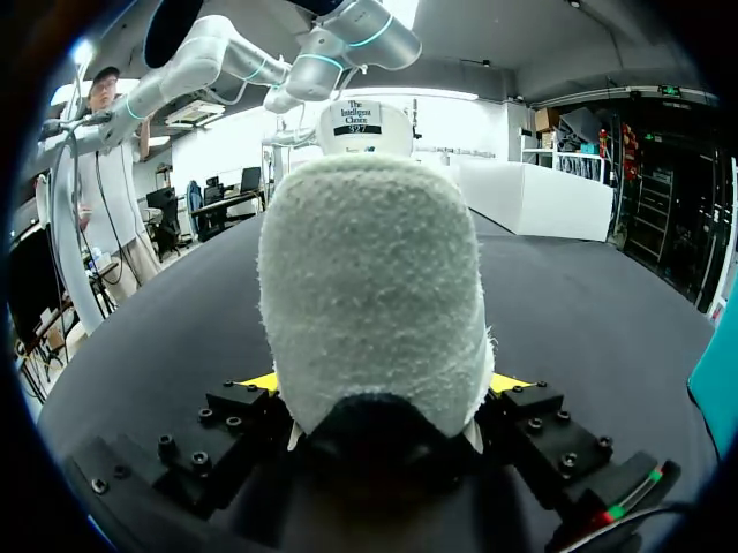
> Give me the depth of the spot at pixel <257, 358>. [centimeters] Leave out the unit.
15.0
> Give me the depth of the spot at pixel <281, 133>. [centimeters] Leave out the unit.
149.5
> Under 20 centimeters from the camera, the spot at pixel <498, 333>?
yes
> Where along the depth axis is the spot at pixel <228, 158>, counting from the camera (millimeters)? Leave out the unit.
3807
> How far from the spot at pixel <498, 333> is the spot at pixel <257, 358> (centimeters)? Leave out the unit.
18.1
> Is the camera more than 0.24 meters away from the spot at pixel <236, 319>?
no
